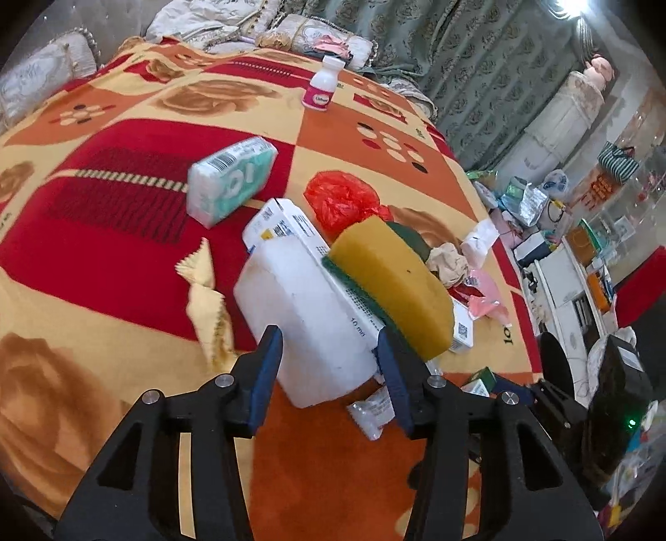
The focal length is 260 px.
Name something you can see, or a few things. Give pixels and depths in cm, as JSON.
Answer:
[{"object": "tissue pack", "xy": [231, 181], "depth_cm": 16.8}, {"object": "red plastic bag", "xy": [341, 198], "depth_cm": 19.9}, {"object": "yellow wrapper", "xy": [206, 291], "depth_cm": 14.0}, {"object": "white plastic container", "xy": [300, 316], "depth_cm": 12.4}]

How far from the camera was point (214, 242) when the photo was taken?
18.0 cm

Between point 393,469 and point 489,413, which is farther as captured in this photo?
point 393,469

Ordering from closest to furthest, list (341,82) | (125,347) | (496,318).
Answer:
(125,347), (496,318), (341,82)

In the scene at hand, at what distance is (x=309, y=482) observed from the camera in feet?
0.377

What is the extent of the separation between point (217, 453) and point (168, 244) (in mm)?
161

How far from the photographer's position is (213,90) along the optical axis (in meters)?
0.316

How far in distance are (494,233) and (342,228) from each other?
252mm

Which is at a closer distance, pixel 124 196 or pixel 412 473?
pixel 412 473

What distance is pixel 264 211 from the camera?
17.8 cm

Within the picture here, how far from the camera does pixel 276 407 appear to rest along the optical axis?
0.136 meters

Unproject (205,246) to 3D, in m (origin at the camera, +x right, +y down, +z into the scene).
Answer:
(-0.086, -0.018, 0.164)

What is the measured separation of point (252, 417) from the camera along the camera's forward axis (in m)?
0.066

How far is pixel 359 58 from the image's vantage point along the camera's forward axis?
3.583 feet

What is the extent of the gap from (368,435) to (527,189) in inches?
88.48

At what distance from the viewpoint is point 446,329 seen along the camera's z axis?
0.146 metres

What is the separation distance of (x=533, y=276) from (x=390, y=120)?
1698 mm

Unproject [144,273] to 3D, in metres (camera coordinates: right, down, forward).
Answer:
(-0.128, 0.000, 0.144)
